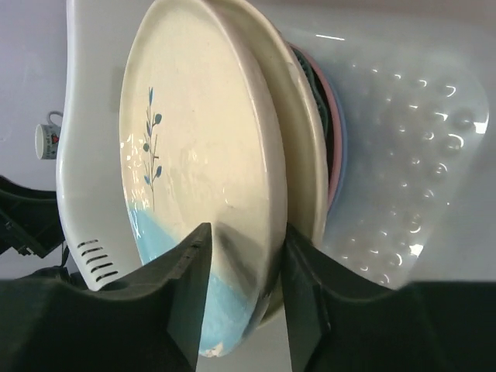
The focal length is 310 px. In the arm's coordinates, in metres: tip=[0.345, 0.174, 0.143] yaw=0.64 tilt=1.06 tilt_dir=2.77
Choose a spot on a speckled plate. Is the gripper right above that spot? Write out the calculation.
Speckled plate: pixel (202, 153)
Where the gripper would land: (245, 228)
Error right in the image ≈ -0.026 m
Error up in the image ≈ 0.038 m
Image right, in the arm's axes = (cos(yaw), sin(yaw)) = (cos(0.64), sin(0.64)) = (0.802, 0.597)
Image up, in the arm's axes = (-sin(yaw), cos(yaw)) = (-0.597, 0.802)
Move = error right · image right + error up · image up = -0.026 · (0.802, 0.597) + 0.038 · (-0.597, 0.802) = (-0.044, 0.015) m
New position = tip + move = (0.345, 0.174) + (-0.044, 0.015) = (0.301, 0.189) m
Distance to move = √((-0.044)² + 0.015²) = 0.046 m
Lined up (within 0.02 m)? 0.046 ≥ 0.02, so no
